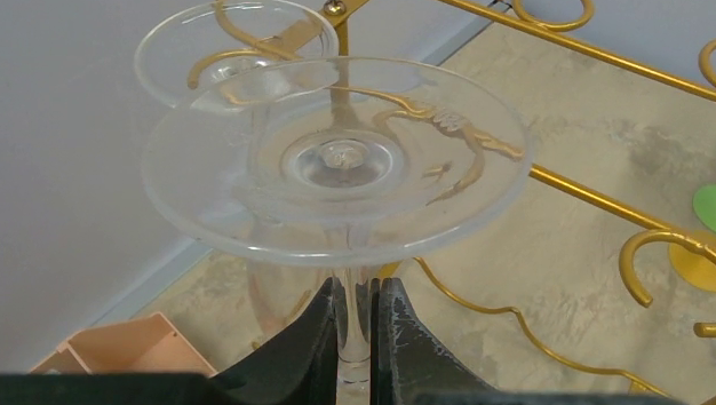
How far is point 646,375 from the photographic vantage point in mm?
427

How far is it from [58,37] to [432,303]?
0.369 meters

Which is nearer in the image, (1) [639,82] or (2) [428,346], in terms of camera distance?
(2) [428,346]

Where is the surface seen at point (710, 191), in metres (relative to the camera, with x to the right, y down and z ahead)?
(0.415, -0.013, 0.544)

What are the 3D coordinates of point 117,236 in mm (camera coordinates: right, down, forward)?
(-214, 30, 454)

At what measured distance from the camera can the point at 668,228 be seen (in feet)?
0.446

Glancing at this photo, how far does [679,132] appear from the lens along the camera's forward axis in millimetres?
606

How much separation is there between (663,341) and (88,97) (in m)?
0.533

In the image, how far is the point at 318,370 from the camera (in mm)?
87

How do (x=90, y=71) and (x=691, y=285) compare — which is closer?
(x=90, y=71)

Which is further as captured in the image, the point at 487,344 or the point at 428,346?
the point at 487,344

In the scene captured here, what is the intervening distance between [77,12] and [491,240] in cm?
41.1

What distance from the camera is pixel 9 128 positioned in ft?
1.104

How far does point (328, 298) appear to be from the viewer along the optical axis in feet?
0.417

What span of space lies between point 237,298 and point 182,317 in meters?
0.054

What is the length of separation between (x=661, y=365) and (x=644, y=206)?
0.188 metres

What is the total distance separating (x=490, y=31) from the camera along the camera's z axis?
74.6 cm

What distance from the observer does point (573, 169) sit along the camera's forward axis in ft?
1.889

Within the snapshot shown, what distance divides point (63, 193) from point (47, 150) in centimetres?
4.2

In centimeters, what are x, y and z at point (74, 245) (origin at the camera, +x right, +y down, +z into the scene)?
(-23.3, 3.6, 42.2)

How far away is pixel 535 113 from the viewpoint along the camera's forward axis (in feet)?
2.079

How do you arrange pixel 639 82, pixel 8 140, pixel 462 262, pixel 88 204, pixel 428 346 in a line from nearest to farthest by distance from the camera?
1. pixel 428 346
2. pixel 8 140
3. pixel 88 204
4. pixel 462 262
5. pixel 639 82

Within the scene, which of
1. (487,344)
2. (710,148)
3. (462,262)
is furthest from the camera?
(710,148)
